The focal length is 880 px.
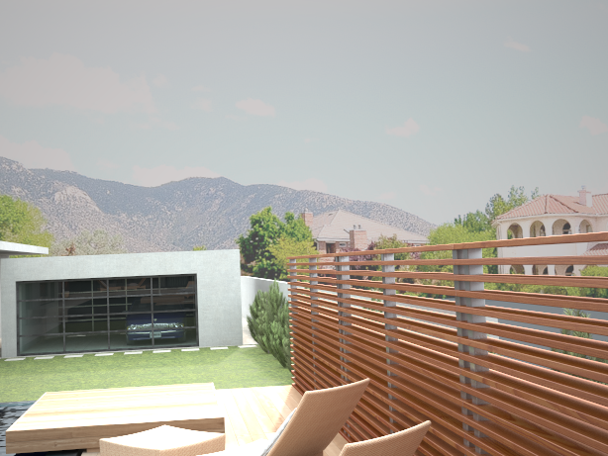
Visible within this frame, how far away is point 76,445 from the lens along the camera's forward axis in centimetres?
815

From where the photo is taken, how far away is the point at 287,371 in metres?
18.8

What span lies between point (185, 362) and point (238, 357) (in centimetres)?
141

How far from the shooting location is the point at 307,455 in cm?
640

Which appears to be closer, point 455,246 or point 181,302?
point 455,246

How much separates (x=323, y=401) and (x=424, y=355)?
2.66ft

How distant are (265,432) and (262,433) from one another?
6cm

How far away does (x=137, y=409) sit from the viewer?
29.7 feet

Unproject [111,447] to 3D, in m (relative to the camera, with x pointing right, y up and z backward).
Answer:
(-1.56, -1.77, -7.14)

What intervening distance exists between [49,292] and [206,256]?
460 centimetres

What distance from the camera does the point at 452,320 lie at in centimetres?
498

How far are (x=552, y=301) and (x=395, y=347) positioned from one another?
8.88 feet

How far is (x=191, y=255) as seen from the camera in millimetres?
25543

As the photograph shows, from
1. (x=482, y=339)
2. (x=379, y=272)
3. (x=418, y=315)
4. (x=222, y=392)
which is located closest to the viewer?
(x=482, y=339)

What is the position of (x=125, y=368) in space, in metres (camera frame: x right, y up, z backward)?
(-4.20, -3.29, -20.67)

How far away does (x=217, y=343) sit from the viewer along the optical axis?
83.8ft

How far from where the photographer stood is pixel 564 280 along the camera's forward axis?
353 cm

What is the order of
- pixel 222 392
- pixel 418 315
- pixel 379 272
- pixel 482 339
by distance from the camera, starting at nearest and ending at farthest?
pixel 482 339 → pixel 418 315 → pixel 379 272 → pixel 222 392

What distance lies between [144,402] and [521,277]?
635 centimetres

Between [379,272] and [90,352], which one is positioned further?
[90,352]

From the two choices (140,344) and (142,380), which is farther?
(140,344)

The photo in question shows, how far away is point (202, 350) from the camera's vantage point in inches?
964

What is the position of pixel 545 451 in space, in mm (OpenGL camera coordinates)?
(1064, -986, -3966)
